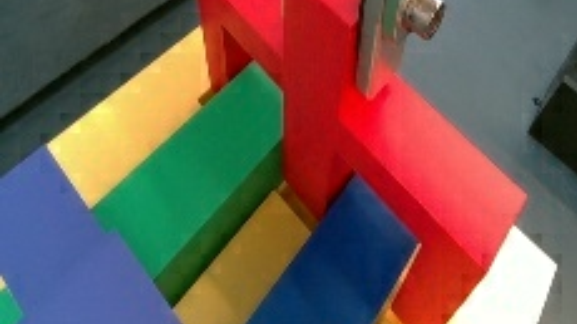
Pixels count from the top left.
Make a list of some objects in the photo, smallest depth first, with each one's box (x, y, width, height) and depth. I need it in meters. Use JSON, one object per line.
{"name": "blue block", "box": [0, 148, 103, 166], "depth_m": 0.141}
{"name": "green block", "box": [93, 65, 190, 239], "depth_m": 0.168}
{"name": "yellow board", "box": [48, 28, 160, 178], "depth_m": 0.208}

